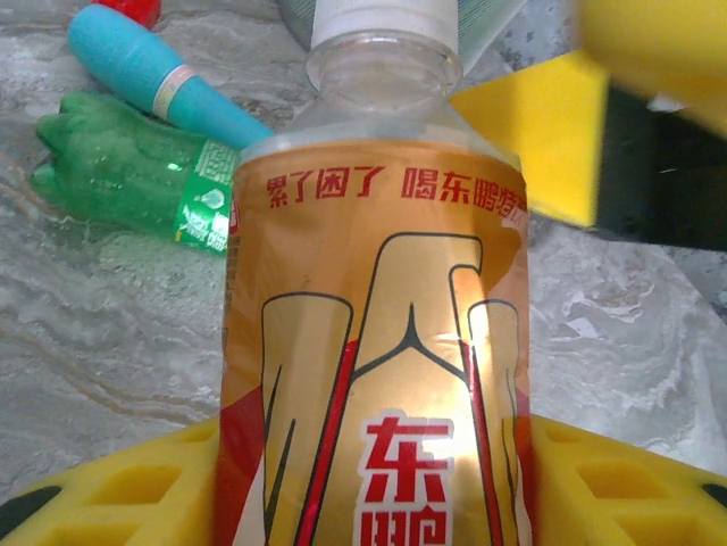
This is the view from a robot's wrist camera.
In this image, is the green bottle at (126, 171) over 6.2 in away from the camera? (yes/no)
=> Yes.
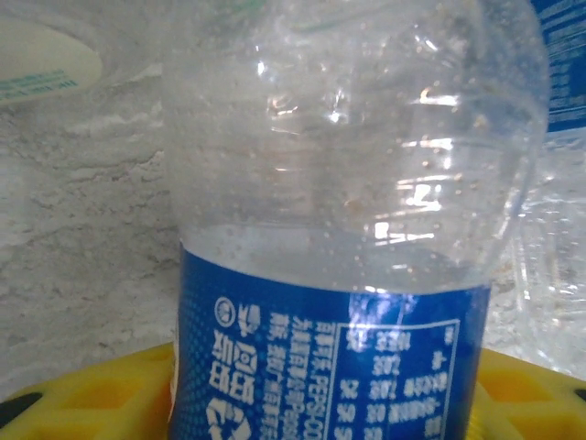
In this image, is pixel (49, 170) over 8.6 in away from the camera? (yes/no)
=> No.
